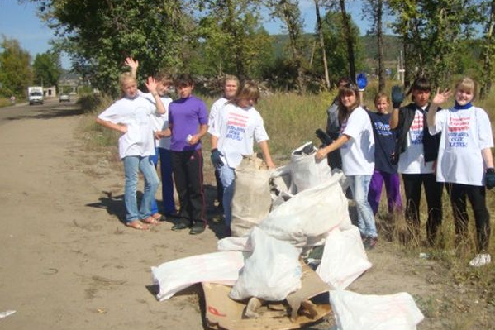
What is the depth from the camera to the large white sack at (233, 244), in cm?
446.5
